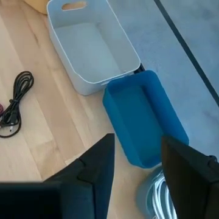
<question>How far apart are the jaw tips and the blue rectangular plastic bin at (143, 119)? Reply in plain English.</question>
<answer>The distance separating the blue rectangular plastic bin at (143, 119) from the fingertips is 0.361 metres.</answer>
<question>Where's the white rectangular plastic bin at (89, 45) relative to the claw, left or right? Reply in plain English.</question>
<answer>Measured against the claw, the white rectangular plastic bin at (89, 45) lies left.</answer>
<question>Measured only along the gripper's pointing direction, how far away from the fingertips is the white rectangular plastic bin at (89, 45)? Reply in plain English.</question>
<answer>To be level with the white rectangular plastic bin at (89, 45), the gripper must still advance 0.406 metres.</answer>
